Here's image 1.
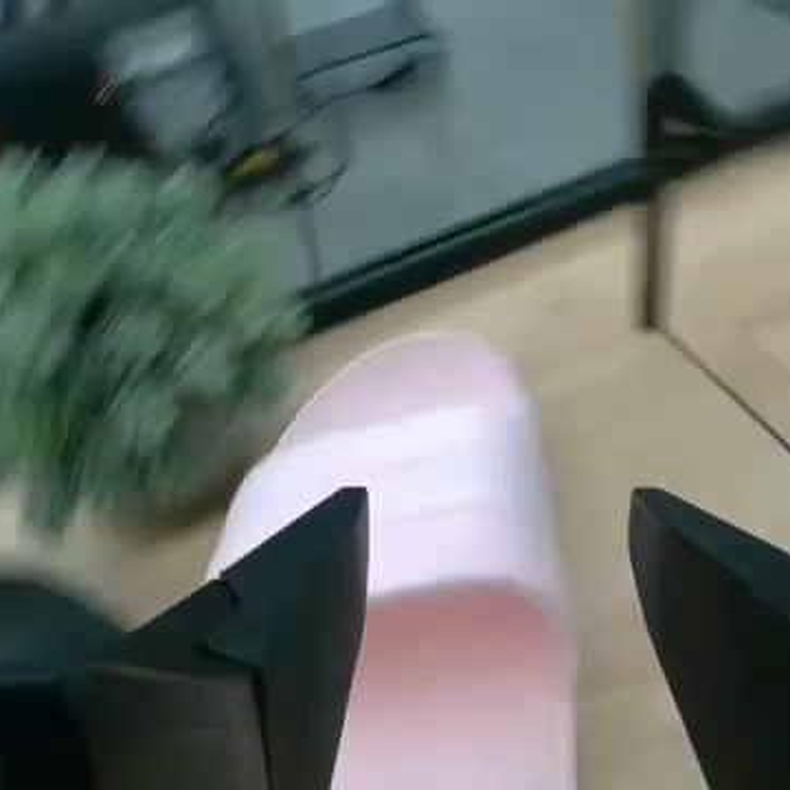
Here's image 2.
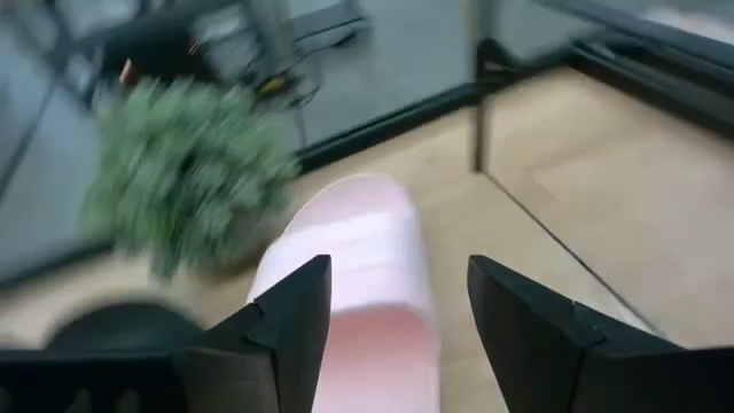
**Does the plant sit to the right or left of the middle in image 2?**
left

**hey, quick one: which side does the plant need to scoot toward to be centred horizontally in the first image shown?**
right

